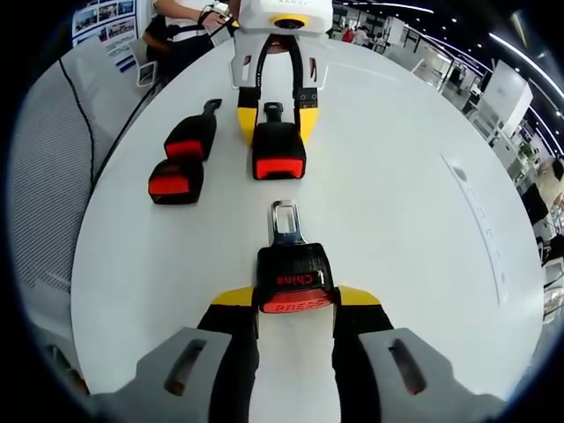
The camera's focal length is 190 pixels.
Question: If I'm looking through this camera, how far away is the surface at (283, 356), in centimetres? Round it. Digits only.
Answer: 10

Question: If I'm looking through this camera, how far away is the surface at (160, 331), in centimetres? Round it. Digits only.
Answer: 10

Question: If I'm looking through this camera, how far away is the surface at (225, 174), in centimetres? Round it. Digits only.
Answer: 18

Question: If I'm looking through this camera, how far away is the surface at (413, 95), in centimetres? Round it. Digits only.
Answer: 46

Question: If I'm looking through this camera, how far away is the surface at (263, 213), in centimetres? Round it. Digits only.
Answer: 17

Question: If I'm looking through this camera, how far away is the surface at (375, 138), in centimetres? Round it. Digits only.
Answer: 25

